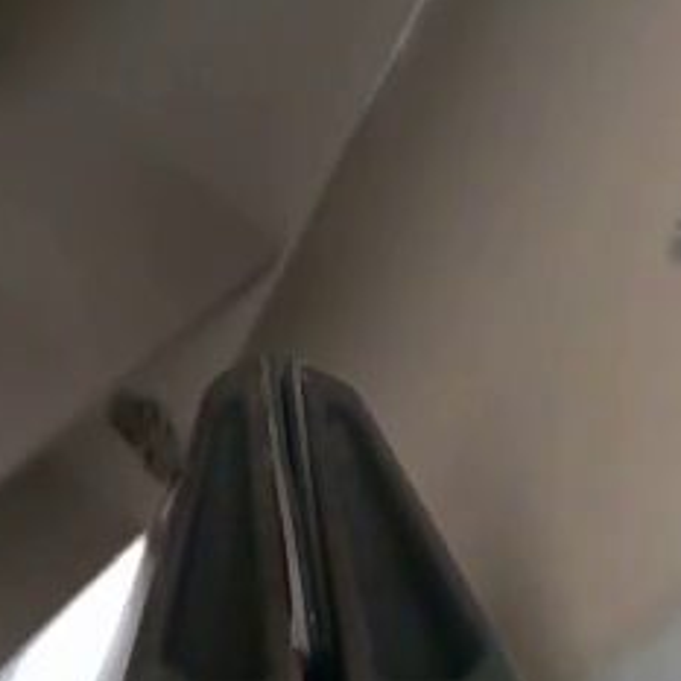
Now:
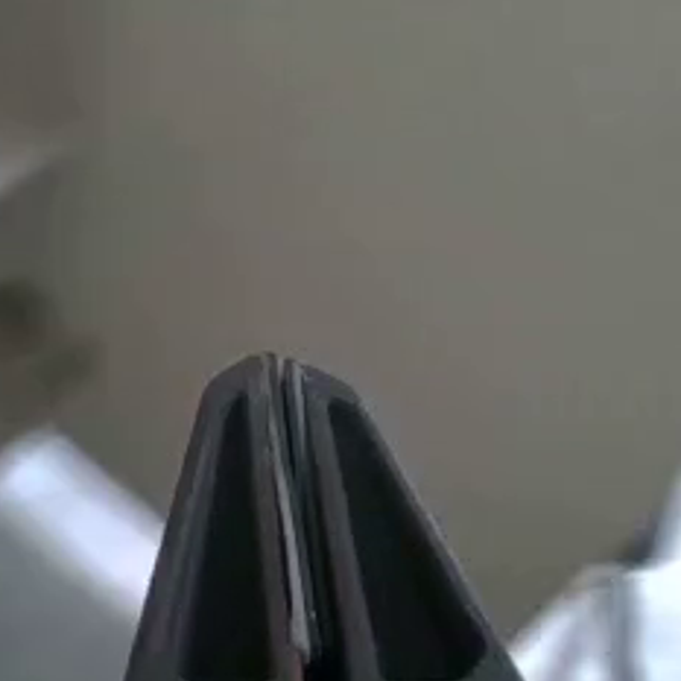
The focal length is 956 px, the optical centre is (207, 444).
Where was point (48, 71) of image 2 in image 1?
[240, 171]
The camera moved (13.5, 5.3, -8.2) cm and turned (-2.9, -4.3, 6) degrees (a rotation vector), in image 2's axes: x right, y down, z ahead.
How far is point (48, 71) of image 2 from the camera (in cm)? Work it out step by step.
Match in image 1: (240, 171)
Lens distortion: small
Without the rotation = (240, 171) rotated by (2.9, 4.3, -6) degrees = (281, 111)
Shift in x = 281 − 48 = 233 px
Pixels from centre = 281 − 207 = 74 px
Depth = (focal length × move right − pixels from centre × move ahead) ÷ shift = (956 × 13.5 − 74 × (-8.2)) ÷ 233 = (12906 − (-606.8)) ÷ 233 = 13512.8 ÷ 233 = 58.0 cm
